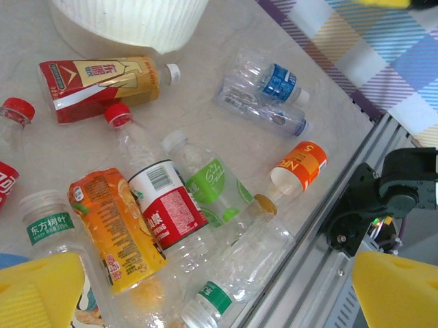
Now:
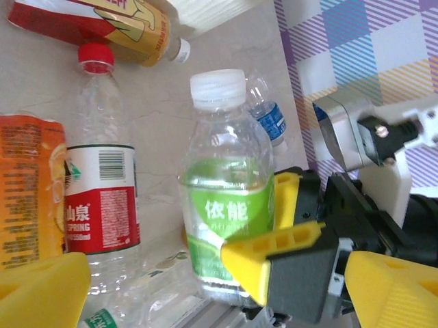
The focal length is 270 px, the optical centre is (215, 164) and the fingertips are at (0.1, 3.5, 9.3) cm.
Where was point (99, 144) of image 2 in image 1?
[144, 168]
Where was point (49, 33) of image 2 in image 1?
[84, 117]
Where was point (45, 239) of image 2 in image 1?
[139, 243]
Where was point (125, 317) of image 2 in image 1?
[225, 280]
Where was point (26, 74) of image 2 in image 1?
[85, 150]
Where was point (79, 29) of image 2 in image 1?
[98, 103]
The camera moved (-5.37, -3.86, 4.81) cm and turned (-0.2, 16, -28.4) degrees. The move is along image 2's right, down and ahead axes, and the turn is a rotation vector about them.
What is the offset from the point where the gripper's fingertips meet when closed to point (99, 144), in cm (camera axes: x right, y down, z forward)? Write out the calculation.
Same point in image 1: (144, 168)
Lens distortion: small
Corrected for the turn = (144, 168) rotated by (0.2, -16, 28.4) degrees = (66, 109)
Parallax in y = 109 - 144 = -35 px
Pixels from centre = 109 - 164 = -55 px
Depth = (focal length * move down - pixels from centre * move ahead) / parallax = (270 * (-3.86) - (-55) * 4.81) / (-35) = (-1042.2 - (-264.55)) / (-35) = -777.65 / (-35) = 22.2 cm
Right of the camera = (x - centre x) * depth / focal length = (99 - 215) * 22.2 / 270 = -9.5 cm
Down from the camera = (y - centre y) * depth / focal length = (144 - 164) * 22.2 / 270 = -1.6 cm
Offset = (right, down, depth) - fingertips = (-9.5, -1.6, 22.2) - (0.1, 3.5, 9.3) = (-9.6, -5.1, 12.9) cm
Would the fingertips close on that exact spot? no
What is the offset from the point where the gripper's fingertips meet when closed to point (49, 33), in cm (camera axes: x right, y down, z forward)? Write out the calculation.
Same point in image 1: (84, 117)
Lens distortion: small
Corrected for the turn = (84, 117) rotated by (0.2, -16, 28.4) degrees = (26, 20)
Parallax in x = 26 - 49 = -23 px
Pixels from centre = 26 - 215 = -189 px
Depth = (focal length * move right - pixels from centre * move ahead) / parallax = (270 * (-5.37) - (-189) * 4.81) / (-23) = (-1449.9 - (-909.09)) / (-23) = -540.81 / (-23) = 23.5 cm
Right of the camera: about -14.6 cm
Down from the camera: about -11.6 cm
Offset = (right, down, depth) - fingertips = (-14.6, -11.6, 23.5) - (0.1, 3.5, 9.3) = (-14.7, -15.1, 14.2) cm
Would the fingertips close on that exact spot? no
